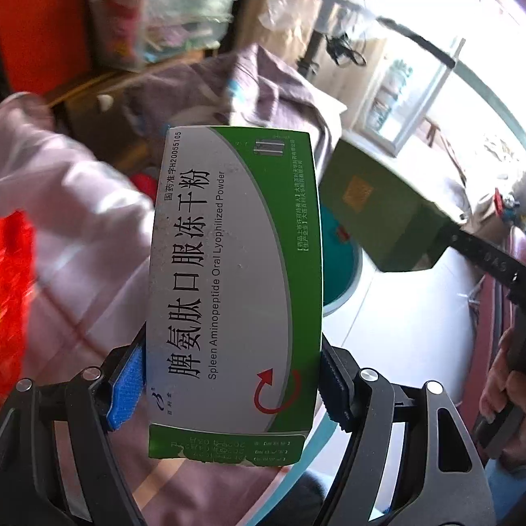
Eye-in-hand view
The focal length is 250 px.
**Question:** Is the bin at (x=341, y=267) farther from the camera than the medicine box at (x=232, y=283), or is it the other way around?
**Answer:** The bin is more distant.

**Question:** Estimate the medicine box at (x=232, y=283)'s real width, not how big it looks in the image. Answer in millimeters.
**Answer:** Around 70 mm across.

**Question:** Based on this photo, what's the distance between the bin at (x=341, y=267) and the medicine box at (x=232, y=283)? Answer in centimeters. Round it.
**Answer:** ~33 cm

